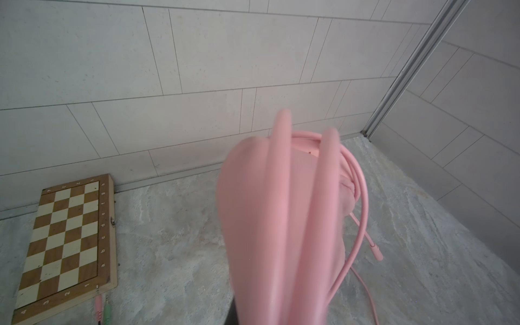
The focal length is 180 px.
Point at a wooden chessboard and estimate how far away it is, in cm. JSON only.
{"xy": [69, 267], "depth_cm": 30.7}
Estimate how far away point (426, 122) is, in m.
0.584
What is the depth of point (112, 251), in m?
0.341
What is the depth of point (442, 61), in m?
0.521
